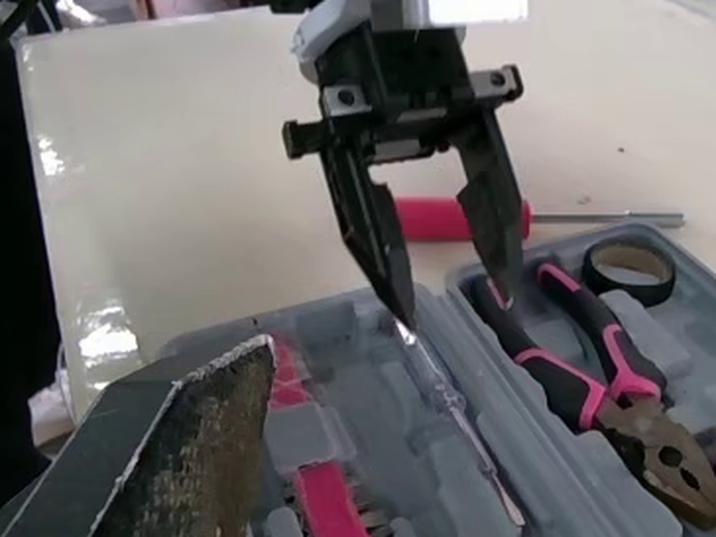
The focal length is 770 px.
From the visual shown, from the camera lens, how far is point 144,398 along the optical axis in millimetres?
74

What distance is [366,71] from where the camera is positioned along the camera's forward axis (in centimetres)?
26.9

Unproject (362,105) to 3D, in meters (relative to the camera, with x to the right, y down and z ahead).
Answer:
(0.002, -0.056, 0.270)

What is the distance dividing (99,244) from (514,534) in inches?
11.37

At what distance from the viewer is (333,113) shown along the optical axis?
0.879 ft

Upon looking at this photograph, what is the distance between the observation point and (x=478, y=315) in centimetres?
32.7

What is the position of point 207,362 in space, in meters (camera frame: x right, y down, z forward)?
(-0.016, 0.010, 0.086)

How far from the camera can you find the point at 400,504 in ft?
0.870

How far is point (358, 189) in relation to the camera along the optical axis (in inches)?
11.11

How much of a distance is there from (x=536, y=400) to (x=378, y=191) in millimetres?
96

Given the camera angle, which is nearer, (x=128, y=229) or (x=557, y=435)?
(x=557, y=435)

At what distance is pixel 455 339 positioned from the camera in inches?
12.28

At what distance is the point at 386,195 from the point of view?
28.7 cm

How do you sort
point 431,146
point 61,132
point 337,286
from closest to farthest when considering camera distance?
point 431,146 < point 337,286 < point 61,132

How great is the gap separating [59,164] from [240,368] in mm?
469

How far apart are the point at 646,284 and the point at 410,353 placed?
0.112 metres

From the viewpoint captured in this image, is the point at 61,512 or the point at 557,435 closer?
the point at 61,512

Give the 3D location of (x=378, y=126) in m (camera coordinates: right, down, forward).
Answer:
(0.008, -0.050, 0.276)

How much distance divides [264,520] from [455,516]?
0.065 m

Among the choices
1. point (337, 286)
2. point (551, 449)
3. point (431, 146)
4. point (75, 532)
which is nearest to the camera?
point (75, 532)

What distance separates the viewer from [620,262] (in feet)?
1.155

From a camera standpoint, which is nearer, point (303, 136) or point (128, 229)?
point (303, 136)

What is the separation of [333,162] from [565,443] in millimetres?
131
